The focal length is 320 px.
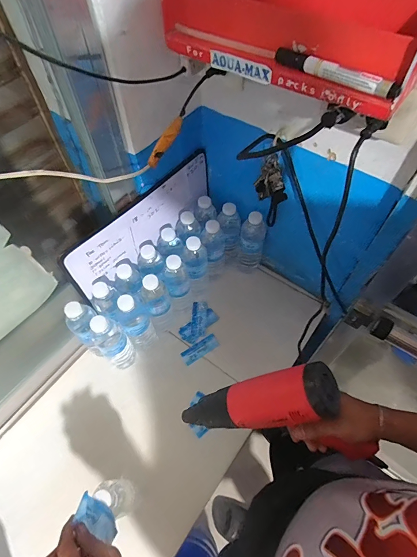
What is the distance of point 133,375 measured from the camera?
2.512 ft

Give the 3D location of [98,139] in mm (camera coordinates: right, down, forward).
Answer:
(-176, -222, 519)

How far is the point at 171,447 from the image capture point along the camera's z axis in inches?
26.78

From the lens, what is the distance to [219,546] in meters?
1.256

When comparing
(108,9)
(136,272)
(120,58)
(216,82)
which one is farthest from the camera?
(136,272)

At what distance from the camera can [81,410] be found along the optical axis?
2.403ft

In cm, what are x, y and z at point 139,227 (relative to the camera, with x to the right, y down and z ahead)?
(-14.7, -10.9, 69.3)

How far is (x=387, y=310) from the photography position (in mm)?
662

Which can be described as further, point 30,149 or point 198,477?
point 30,149

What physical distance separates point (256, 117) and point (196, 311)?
470 millimetres

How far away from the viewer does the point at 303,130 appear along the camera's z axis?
554mm

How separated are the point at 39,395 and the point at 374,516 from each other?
687mm

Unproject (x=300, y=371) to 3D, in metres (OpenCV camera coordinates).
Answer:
(0.123, 0.125, 0.434)

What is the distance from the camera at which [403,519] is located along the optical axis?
1.015ft

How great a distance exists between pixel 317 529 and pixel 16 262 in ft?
1.855

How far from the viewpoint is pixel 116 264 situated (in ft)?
2.301

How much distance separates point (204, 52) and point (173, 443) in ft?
2.274

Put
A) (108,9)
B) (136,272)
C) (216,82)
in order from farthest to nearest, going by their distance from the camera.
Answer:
(136,272), (216,82), (108,9)

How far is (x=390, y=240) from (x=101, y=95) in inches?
21.27

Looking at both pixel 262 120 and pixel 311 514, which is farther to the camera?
pixel 262 120

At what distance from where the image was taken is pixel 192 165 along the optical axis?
73.0 centimetres

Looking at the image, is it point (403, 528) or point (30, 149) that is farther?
point (30, 149)

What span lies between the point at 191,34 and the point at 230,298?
57.1cm
